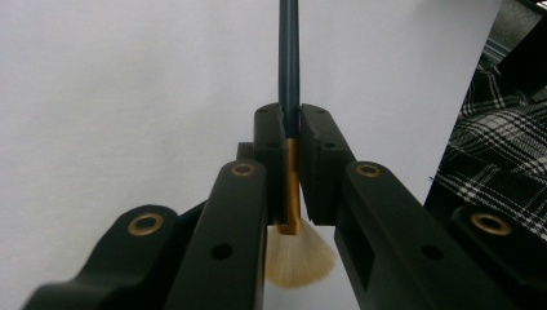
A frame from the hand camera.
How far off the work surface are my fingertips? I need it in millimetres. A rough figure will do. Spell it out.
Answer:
Sixty-four millimetres.
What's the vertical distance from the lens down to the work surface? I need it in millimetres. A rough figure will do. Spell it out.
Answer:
One hundred sixty-three millimetres.
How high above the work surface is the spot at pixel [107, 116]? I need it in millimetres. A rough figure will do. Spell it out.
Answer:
Zero millimetres.
